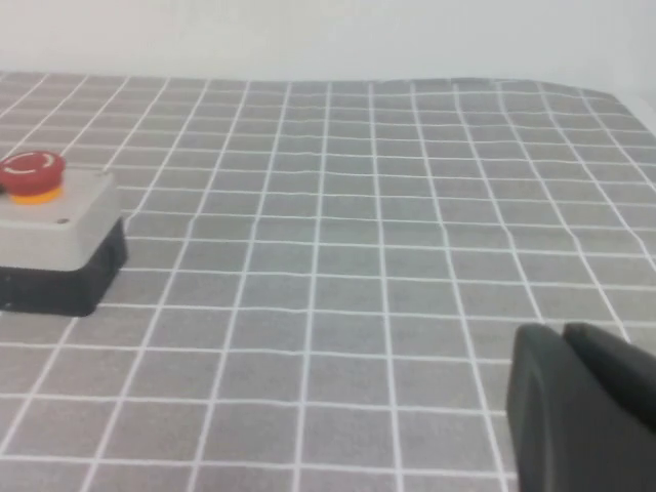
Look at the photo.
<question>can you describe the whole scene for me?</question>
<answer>a grey tiled surface with pale grout lines fills most of the view, with a plain whitish area behind it. at the left edge there's a grey and black box with a red push button on top, partly cut off. a dark, blurry shape, probably part of the gripper, pokes in at the bottom right.</answer>
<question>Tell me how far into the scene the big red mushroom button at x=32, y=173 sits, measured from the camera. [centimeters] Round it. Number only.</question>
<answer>37</answer>
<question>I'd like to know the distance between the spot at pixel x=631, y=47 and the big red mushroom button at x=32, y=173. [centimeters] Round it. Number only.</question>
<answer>66</answer>
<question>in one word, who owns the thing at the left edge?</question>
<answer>unknown</answer>
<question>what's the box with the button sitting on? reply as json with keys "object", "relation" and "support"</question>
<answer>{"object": "button box", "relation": "on", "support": "grey tiled surface"}</answer>
